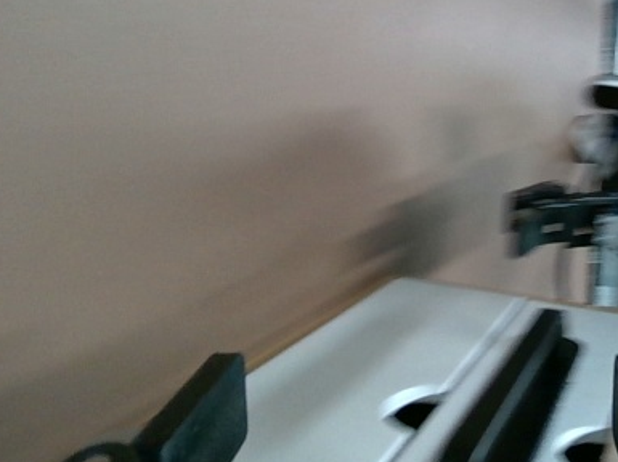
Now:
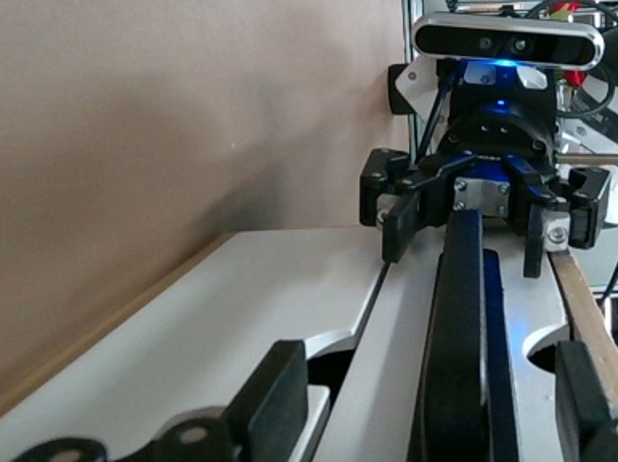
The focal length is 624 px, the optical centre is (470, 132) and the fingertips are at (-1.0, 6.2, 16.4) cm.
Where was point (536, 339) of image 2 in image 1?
[576, 435]
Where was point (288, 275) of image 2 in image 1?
[420, 326]
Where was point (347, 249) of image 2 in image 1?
[472, 312]
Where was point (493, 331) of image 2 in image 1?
[524, 419]
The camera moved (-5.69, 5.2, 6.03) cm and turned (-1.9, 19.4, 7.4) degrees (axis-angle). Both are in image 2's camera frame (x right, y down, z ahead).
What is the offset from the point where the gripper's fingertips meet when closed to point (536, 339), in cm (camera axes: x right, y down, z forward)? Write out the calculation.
Match in image 1: (576, 435)
Lens distortion: small
With the camera's turn undone = (576, 435) rotated by (1.9, -19.4, -7.4) degrees = (399, 405)
Disparity in x = 399 - 536 = -137 px
Pixels from centre = 399 - 470 = -71 px
Depth = (focal length * move right - pixels from centre * move ahead) / disparity = (624 * (-5.69) - (-71) * 6.03) / (-137) = (-3550.56 - (-428.13)) / (-137) = -3122.43 / (-137) = 22.8 cm
Right of the camera = (x - centre x) * depth / focal length = (536 - 470) * 22.8 / 624 = 2.4 cm
Down from the camera = (y - centre y) * depth / focal length = (339 - 132) * 22.8 / 624 = 7.6 cm
Offset = (right, down, depth) - fingertips = (2.4, 7.6, 22.8) - (-1.0, 6.2, 16.4) = (3.4, 1.4, 6.4) cm
Would closing now pinch that exact spot? no
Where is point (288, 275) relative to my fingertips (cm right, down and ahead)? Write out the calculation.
Match in image 1: (420, 326)
Lens distortion: small
With the camera's turn undone = (420, 326) rotated by (1.9, -19.4, -7.4) degrees = (222, 338)
Disparity in x = 222 - 288 = -66 px
Pixels from centre = 222 - 470 = -248 px
Depth = (focal length * move right - pixels from centre * move ahead) / disparity = (624 * (-5.69) - (-248) * 6.03) / (-66) = (-3550.56 - (-1495.44)) / (-66) = -2055.12 / (-66) = 31.1 cm
Right of the camera = (x - centre x) * depth / focal length = (288 - 470) * 31.1 / 624 = -9.1 cm
Down from the camera = (y - centre y) * depth / focal length = (275 - 132) * 31.1 / 624 = 7.1 cm
Offset = (right, down, depth) - fingertips = (-9.1, 7.1, 31.1) - (-1.0, 6.2, 16.4) = (-8.1, 0.9, 14.7) cm
Would closing now pinch that exact spot? no
